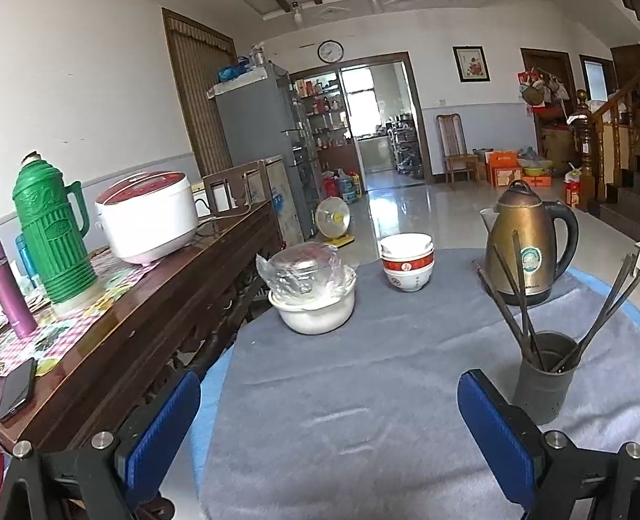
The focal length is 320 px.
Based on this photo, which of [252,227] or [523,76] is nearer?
[252,227]

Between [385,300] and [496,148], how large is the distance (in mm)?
4482

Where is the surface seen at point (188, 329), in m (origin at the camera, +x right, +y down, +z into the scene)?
(-0.254, 0.132, 0.577)

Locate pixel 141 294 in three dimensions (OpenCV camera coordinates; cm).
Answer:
(-31.2, 5.6, 49.8)

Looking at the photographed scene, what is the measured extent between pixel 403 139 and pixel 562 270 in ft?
14.633

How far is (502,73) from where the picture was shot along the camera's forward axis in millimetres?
3584

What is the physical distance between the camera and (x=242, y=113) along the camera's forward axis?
2780mm

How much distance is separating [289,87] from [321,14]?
1.418 m

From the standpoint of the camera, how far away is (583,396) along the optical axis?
0.309m

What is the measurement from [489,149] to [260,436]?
190.13 inches

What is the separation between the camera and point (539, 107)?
143.03 inches

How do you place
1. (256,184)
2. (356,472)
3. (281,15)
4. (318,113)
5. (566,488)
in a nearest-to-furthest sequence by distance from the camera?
1. (566,488)
2. (356,472)
3. (256,184)
4. (281,15)
5. (318,113)

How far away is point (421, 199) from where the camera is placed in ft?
12.306

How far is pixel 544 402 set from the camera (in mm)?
288

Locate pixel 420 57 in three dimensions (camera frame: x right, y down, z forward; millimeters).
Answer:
(1395, -2902, 3762)

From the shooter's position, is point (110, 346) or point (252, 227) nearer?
point (110, 346)

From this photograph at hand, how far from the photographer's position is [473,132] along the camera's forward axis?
13.219 feet

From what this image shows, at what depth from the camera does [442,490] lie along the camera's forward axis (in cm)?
27.3

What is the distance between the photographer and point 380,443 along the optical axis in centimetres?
36.4

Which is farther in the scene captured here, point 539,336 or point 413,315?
point 413,315

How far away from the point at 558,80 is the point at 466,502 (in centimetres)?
565.1

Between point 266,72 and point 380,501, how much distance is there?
3115 millimetres

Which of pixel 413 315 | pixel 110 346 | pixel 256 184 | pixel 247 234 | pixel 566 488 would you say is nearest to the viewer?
pixel 566 488
